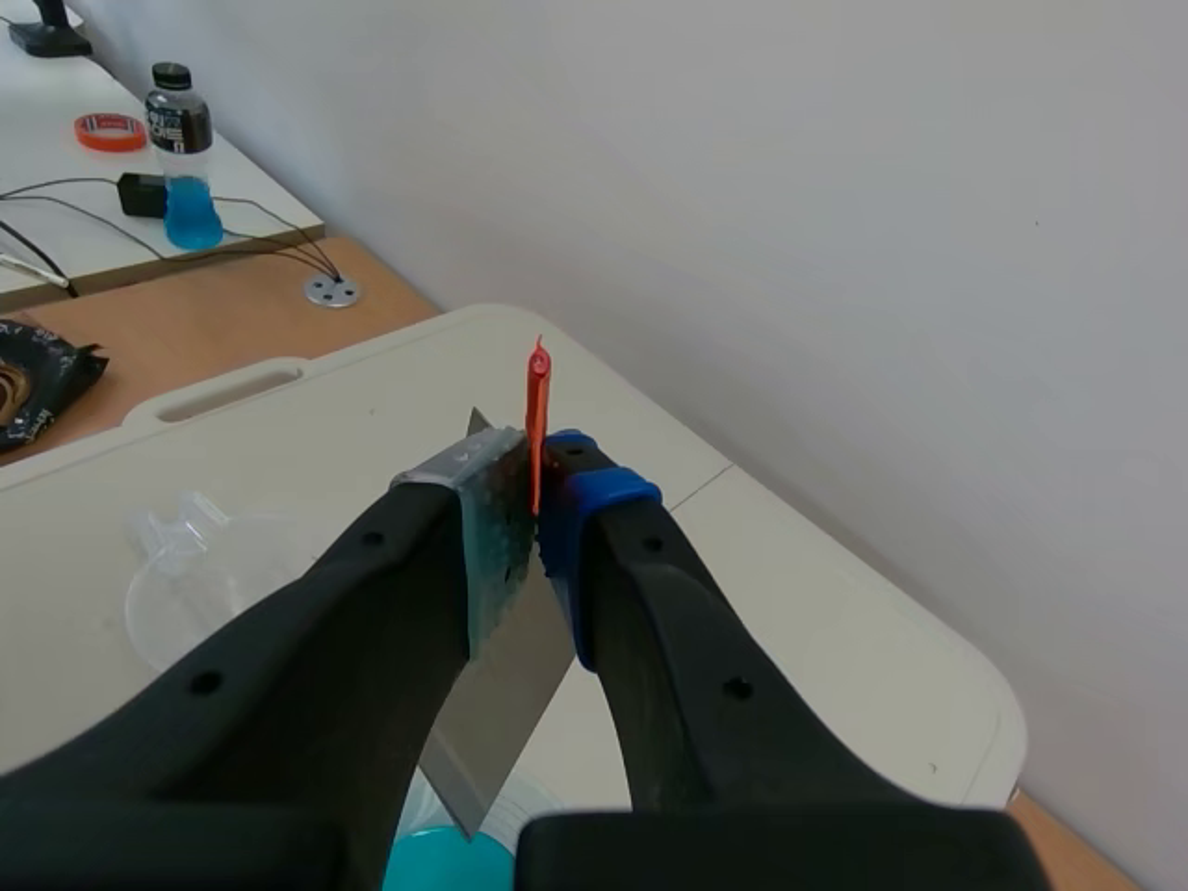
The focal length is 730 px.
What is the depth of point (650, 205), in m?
0.710
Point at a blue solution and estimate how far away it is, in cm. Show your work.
Pixel: (192, 221)
Endpoints: (193, 177), (193, 249)
Size in pixels = 249 - 177 = 72 px
Actual size ≈ 9.2 cm
Depth = focal length * actual size / size in pixels = 730 * 9.2 / 72 = 93.3 cm
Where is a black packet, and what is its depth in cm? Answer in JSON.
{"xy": [60, 370], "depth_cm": 72.9}
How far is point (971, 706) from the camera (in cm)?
47.9
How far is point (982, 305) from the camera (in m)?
0.550
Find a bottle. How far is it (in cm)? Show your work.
Pixel: (175, 110)
Endpoints: (169, 63), (200, 248)
Size in pixels = sqrt((200 - 169)^2 + (248 - 63)^2) = 188 px
Actual size ≈ 22.4 cm
Depth = focal length * actual size / size in pixels = 730 * 22.4 / 188 = 87.0 cm
